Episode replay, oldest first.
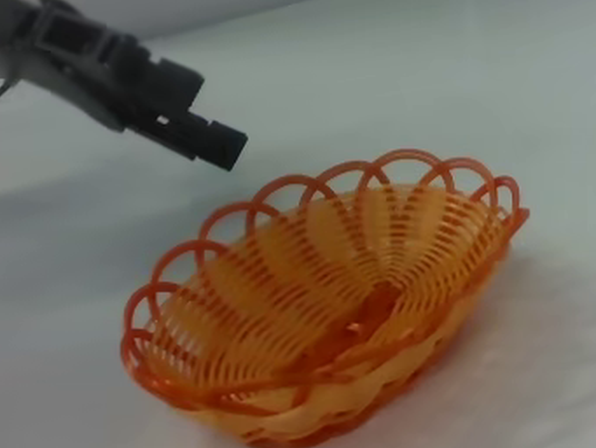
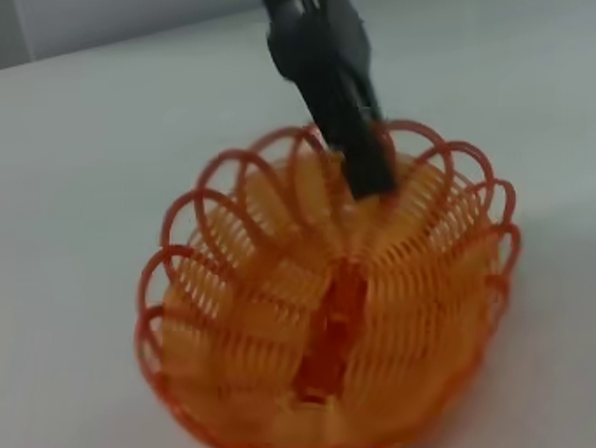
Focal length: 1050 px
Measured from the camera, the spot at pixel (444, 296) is 40 centimeters away.
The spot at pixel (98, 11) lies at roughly 87 centimeters from the camera.
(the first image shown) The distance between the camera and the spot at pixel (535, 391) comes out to 37 centimeters.
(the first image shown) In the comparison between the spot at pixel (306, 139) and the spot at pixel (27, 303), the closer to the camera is the spot at pixel (27, 303).
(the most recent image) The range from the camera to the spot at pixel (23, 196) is 61 centimeters.
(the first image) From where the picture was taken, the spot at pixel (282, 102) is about 69 centimeters away.
